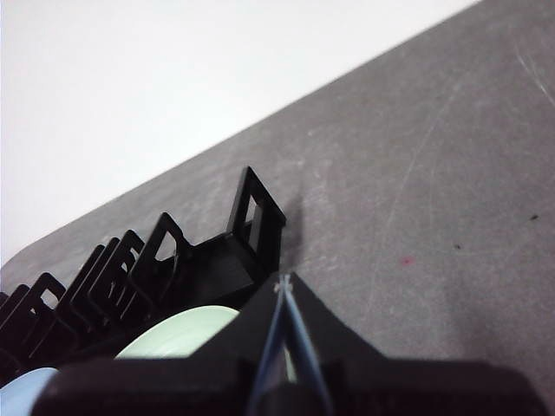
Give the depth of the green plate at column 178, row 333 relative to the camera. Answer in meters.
0.308 m
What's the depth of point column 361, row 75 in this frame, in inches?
26.6 in
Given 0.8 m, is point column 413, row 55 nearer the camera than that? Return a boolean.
true
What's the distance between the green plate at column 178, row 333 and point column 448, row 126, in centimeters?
33.0 cm
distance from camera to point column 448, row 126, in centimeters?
40.9 cm
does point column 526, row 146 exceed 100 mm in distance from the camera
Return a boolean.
true
